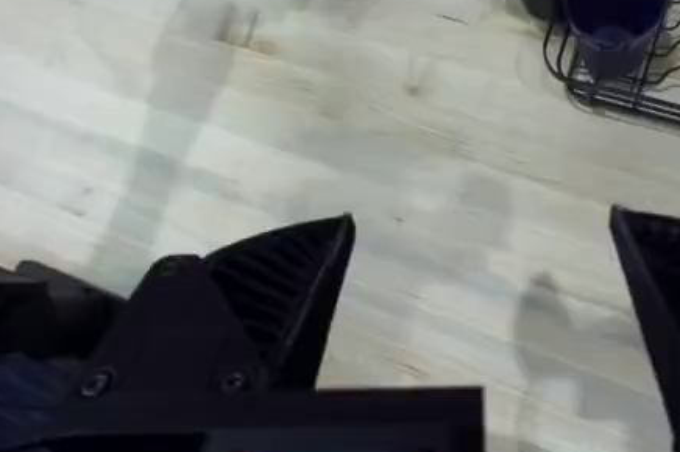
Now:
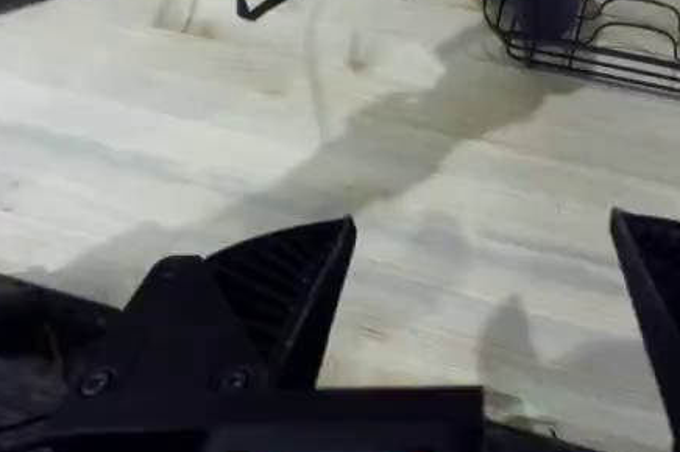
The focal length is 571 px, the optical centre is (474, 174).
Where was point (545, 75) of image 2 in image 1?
[607, 114]
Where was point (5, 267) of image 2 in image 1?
[76, 270]
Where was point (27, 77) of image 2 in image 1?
[100, 85]
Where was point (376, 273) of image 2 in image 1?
[420, 310]
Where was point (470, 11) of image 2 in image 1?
[531, 39]
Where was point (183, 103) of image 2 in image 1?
[241, 120]
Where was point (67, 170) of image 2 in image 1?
[134, 180]
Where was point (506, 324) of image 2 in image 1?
[547, 376]
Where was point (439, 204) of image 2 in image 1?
[486, 244]
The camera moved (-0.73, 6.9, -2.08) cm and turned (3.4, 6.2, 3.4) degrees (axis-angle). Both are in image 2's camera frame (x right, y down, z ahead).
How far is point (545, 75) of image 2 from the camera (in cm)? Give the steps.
Match in image 1: (607, 114)
Lens distortion: small
Without the rotation = (607, 114) rotated by (-3.4, -6.2, -3.4) degrees = (540, 143)
Shift in y = 143 - 75 = 68 px
Pixels from centre = 143 - 174 = -31 px
Depth = (focal length * move down - pixels from centre * move ahead) / shift = (571 * 6.9 - (-31) * (-2.08)) / 68 = (3939.9 - 64.48) / 68 = 3875.42 / 68 = 57.0 cm
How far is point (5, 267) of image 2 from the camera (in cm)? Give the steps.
Match in image 1: (76, 270)
Lens distortion: small
Without the rotation = (76, 270) rotated by (-3.4, -6.2, -3.4) degrees = (-22, 343)
Shift in y = 343 - 267 = 76 px
Pixels from centre = 343 - 174 = 169 px
Depth = (focal length * move down - pixels from centre * move ahead) / shift = (571 * 6.9 - 169 * (-2.08)) / 76 = (3939.9 - (-351.52)) / 76 = 4291.42 / 76 = 56.5 cm
